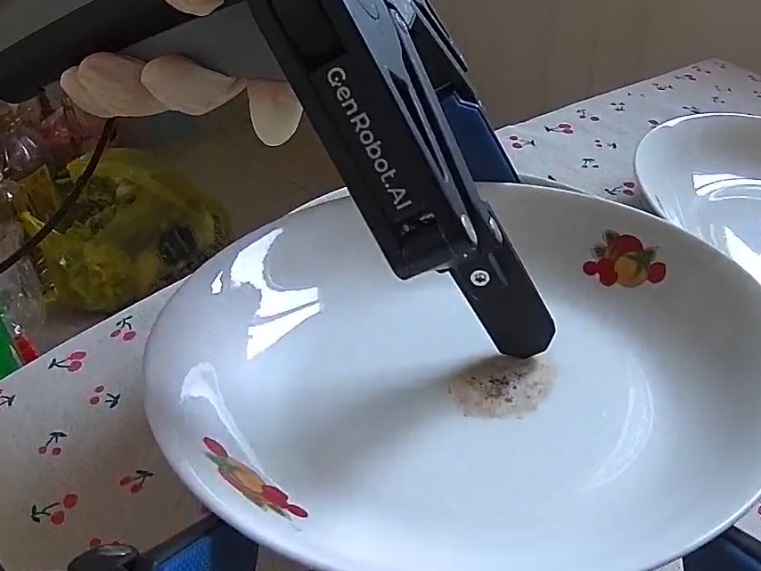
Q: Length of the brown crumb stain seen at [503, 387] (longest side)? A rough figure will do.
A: I'd put the brown crumb stain seen at [503, 387] at 1 inch.
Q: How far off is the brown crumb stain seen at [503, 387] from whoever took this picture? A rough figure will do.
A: Looks like 7 inches.
